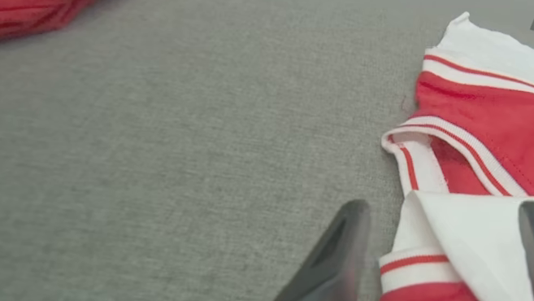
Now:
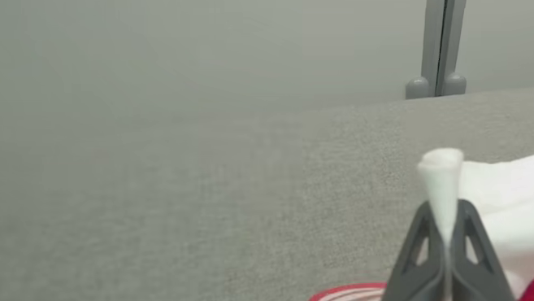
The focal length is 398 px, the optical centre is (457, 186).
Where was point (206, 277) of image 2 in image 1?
[356, 40]
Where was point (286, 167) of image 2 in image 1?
[420, 16]
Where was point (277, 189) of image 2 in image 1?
[411, 23]
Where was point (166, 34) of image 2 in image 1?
out of view
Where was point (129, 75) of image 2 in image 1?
out of view
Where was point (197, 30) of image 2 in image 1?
out of view
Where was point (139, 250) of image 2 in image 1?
[317, 15]
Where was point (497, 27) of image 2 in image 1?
out of view
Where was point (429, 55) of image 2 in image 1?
out of view
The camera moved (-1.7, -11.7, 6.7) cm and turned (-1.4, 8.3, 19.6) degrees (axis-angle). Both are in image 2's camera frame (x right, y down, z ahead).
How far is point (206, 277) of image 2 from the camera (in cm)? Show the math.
In image 1: (356, 40)
Lens distortion: small
With the camera's turn undone = (356, 40) rotated by (1.4, -8.3, -19.6) degrees = (243, 76)
Disparity in y = 76 − 277 = -201 px
Pixels from centre = 76 − 186 = -110 px
Depth = (focal length × move down − pixels from centre × move ahead) ÷ disparity = (398 × (-11.7) − (-110) × 6.7) ÷ (-201) = (-4656.6 − (-737)) ÷ (-201) = -3919.6 ÷ (-201) = 19.5 cm
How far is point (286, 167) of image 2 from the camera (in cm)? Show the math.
In image 1: (420, 16)
Lens distortion: small
With the camera's turn undone = (420, 16) rotated by (1.4, -8.3, -19.6) degrees = (301, 32)
Disparity in y = 32 − 167 = -135 px
Pixels from centre = 32 − 186 = -154 px
Depth = (focal length × move down − pixels from centre × move ahead) ÷ disparity = (398 × (-11.7) − (-154) × 6.7) ÷ (-135) = (-4656.6 − (-1031.8)) ÷ (-135) = -3624.8 ÷ (-135) = 26.9 cm
